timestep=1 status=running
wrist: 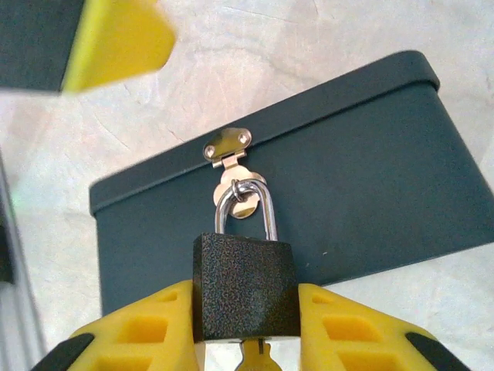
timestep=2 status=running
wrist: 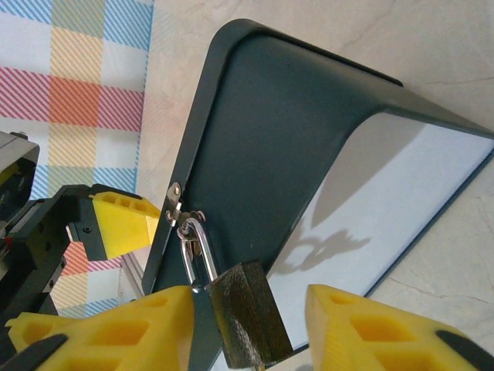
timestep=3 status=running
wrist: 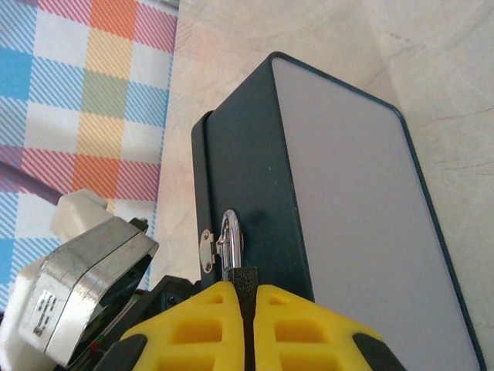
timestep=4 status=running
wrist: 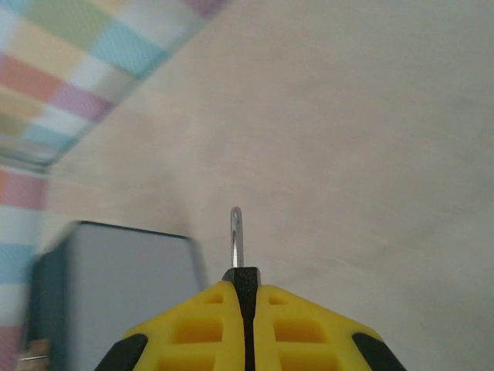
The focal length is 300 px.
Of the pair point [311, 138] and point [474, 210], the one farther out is point [311, 138].
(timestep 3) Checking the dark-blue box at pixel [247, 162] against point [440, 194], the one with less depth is the dark-blue box at pixel [247, 162].
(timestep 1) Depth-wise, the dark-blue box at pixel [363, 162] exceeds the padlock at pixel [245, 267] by 0.027 m.
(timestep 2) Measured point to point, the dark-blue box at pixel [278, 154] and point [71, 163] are 0.652 m apart.
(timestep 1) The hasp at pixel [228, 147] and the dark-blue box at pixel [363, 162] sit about 0.053 m from each other.
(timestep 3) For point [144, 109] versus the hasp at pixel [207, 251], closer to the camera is the hasp at pixel [207, 251].
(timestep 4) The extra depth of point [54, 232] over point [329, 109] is 0.360 m.
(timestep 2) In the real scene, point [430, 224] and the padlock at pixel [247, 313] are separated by 0.136 m, point to point.
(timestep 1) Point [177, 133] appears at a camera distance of 0.320 m.
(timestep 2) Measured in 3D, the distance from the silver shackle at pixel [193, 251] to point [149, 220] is 0.113 m.
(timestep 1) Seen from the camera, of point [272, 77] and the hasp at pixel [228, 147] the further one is point [272, 77].
